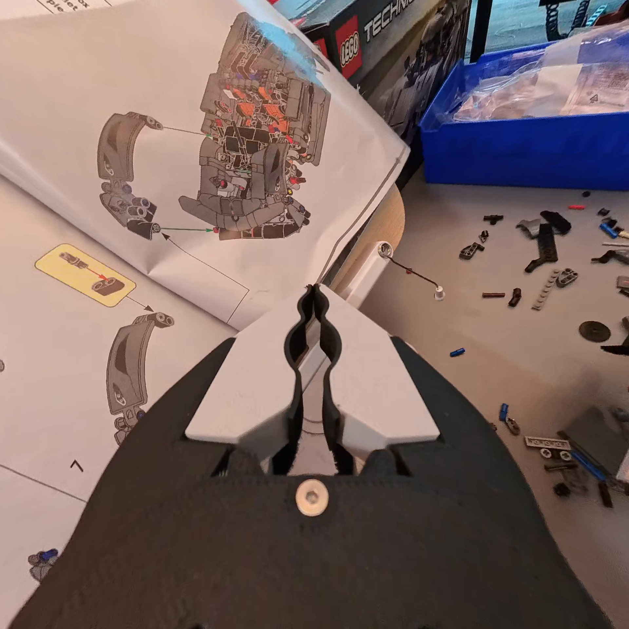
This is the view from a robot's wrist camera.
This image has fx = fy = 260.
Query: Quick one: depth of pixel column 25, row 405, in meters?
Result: I'd estimate 0.106 meters.
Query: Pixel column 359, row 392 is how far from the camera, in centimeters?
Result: That's 7.4 centimeters.
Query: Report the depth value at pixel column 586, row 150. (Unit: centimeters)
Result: Estimated at 32.9 centimeters.
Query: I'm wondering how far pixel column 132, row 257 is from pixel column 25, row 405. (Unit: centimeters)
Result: Approximately 7.4 centimeters.
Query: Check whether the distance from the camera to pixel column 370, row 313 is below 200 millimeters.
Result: No.
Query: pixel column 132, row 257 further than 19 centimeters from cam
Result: No.
